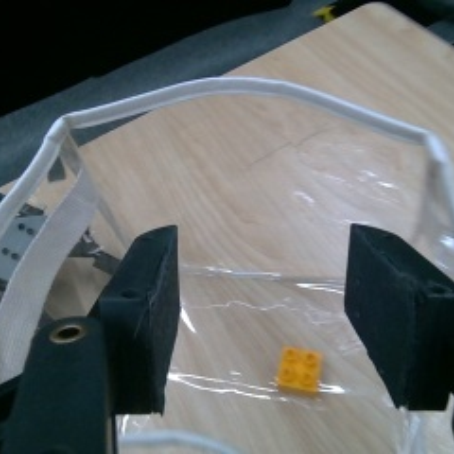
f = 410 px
**Across, is the orange brick bigger than 20 mm? Reply YES or NO.**
YES

**How far is the orange brick from me, looking through this camera?**
322 mm

